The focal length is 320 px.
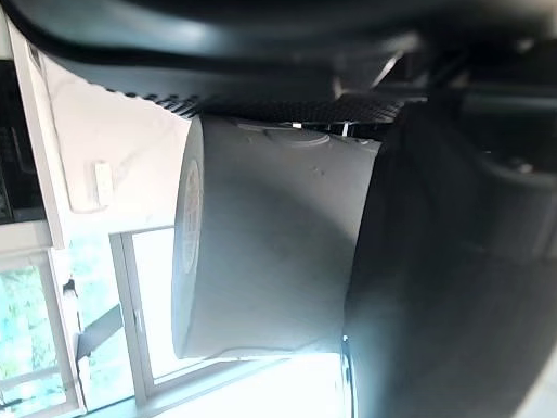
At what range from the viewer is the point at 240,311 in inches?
2.77

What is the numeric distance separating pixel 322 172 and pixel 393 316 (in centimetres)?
3.5

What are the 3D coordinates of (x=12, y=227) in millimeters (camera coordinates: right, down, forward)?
(-1001, 70, 1245)

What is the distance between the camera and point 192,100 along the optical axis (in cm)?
6.7

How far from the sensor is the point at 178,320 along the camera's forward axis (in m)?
0.080

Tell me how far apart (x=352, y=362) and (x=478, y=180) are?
4.5 centimetres

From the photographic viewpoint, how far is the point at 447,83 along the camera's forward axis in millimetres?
48

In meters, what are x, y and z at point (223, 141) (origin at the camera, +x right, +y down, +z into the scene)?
(-0.012, -0.015, 0.074)

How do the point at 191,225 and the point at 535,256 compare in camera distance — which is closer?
the point at 535,256

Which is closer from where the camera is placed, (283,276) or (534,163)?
(534,163)

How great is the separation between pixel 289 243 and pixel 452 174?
0.120 feet

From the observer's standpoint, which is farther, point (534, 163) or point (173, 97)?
point (173, 97)

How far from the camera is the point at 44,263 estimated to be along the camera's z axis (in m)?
1.316

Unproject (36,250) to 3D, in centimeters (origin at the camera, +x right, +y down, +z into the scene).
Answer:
(-94.6, 16.2, 129.1)

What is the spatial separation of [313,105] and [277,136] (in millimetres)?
11

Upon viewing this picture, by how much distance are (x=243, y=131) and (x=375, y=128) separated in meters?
0.040

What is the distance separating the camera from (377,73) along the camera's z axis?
0.169 feet

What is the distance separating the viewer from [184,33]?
1.77 inches

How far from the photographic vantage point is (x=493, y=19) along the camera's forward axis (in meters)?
0.041

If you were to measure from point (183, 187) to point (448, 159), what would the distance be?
0.072 metres

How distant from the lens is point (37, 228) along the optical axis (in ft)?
4.196
